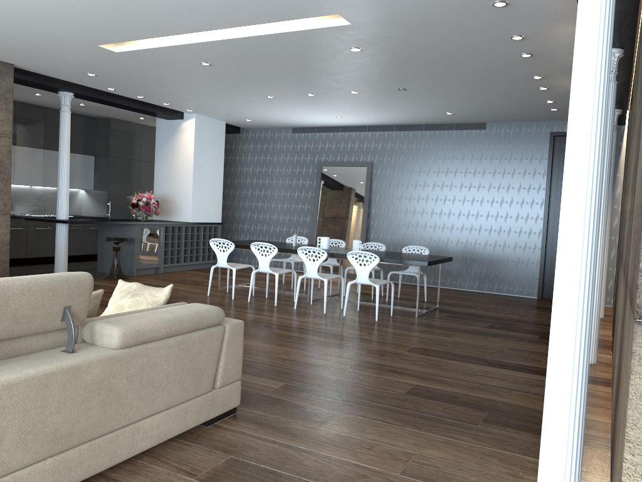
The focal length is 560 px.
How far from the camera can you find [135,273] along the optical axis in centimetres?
954

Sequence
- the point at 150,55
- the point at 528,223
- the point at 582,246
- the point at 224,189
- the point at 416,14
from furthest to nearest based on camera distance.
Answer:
the point at 224,189 → the point at 528,223 → the point at 150,55 → the point at 416,14 → the point at 582,246

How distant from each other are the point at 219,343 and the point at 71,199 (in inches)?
388

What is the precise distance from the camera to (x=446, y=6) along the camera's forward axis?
14.8ft

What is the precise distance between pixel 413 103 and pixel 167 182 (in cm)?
510

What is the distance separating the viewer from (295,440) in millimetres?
3109

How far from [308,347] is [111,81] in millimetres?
5237

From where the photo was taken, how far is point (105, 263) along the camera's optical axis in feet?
32.2

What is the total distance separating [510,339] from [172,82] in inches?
223

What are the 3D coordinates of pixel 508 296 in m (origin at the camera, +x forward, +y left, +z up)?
(9.51, -3.20, -0.95)

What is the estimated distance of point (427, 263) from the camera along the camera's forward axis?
6895mm

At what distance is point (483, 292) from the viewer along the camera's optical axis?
9.83 meters

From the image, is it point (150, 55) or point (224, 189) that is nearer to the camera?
point (150, 55)

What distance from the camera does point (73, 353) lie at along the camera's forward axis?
2.50m

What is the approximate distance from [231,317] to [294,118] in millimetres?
5135

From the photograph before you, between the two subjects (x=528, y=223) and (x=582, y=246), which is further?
(x=528, y=223)

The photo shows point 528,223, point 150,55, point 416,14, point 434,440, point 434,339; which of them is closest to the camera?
point 434,440

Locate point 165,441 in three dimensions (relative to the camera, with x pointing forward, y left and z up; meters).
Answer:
(3.01, 0.84, -1.08)

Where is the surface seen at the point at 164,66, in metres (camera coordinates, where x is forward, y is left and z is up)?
(7.03, 1.98, 2.20)

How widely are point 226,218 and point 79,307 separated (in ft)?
32.8

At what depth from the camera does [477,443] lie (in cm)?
321

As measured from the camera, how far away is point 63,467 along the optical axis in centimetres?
235

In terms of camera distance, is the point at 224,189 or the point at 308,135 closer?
the point at 308,135
